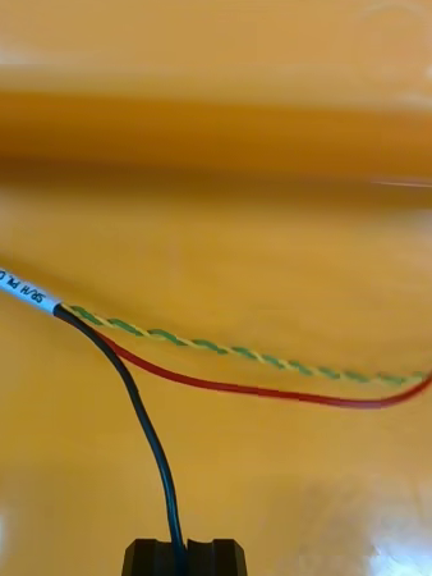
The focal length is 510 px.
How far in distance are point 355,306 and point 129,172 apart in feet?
0.23

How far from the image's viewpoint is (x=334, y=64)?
0.228ft

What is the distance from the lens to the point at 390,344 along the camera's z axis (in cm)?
14.4

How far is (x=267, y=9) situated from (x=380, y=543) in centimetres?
15.0

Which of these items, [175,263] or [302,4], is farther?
[175,263]

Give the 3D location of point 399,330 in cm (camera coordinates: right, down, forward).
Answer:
(5.1, 1.2, 14.3)

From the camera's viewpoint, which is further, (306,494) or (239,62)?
(306,494)

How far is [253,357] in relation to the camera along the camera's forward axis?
143mm

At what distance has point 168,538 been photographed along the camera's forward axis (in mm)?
151

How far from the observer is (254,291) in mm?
140

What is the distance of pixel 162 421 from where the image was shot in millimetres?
145

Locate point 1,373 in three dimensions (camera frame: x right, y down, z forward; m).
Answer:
(-0.062, 0.025, 0.141)

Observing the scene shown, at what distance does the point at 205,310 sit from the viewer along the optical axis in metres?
0.14

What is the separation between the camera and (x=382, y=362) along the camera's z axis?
0.14 m

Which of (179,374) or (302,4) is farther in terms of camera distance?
(179,374)

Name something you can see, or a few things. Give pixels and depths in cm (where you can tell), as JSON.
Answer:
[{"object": "red strand", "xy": [274, 393]}, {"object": "black cable", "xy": [147, 424]}, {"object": "white label", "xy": [14, 284], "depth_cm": 13.7}, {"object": "twisted strand", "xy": [274, 359]}]

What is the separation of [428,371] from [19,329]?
116 mm

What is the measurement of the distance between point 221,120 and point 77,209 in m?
0.07
